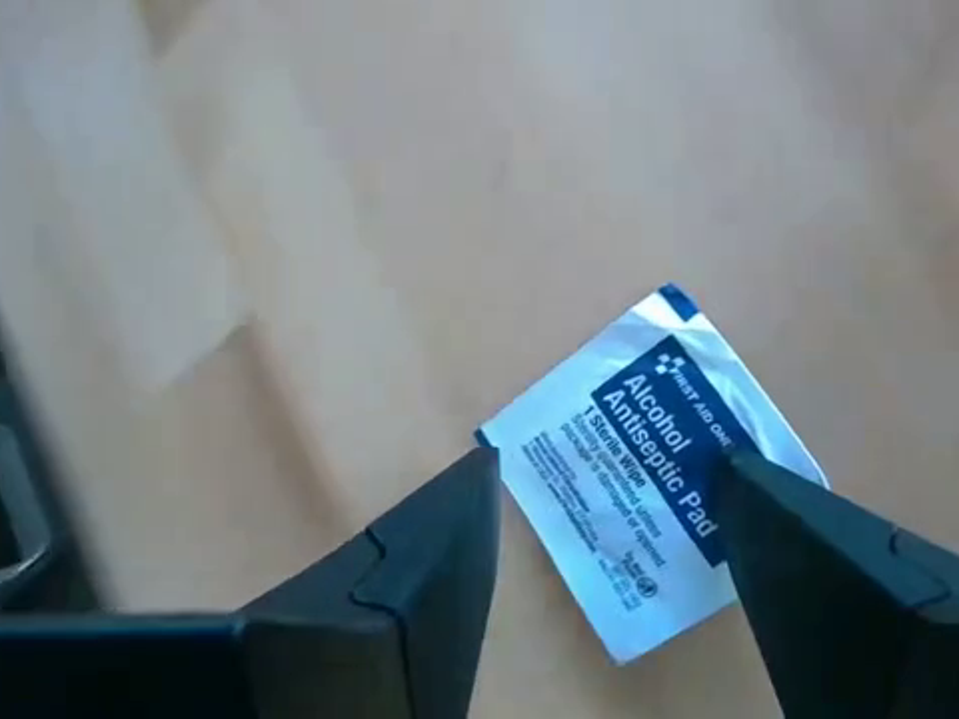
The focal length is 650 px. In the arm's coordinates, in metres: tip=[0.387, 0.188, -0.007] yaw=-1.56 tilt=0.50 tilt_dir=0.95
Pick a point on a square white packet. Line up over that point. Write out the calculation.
Square white packet: pixel (650, 470)
Where the gripper would land: (618, 469)
Error right in the image: about 0.005 m
Error up in the image: about 0.001 m
Image right, in the arm's axes = (cos(yaw), sin(yaw)) = (cos(-1.56), sin(-1.56)) = (0.011, -1.000)
Image up, in the arm's axes = (-sin(yaw), cos(yaw)) = (1.000, 0.011)
Move = error right * image right + error up * image up = 0.005 * (0.011, -1.000) + 0.001 * (1.000, 0.011) = (0.001, -0.005) m
Target = tip + move = (0.387, 0.188) + (0.001, -0.005) = (0.388, 0.183) m
Length of the move = sqrt(0.001^2 + (-0.005)^2) = 0.005 m
Lined up to begin with (within 0.02 m)? 0.005 < 0.02, so yes
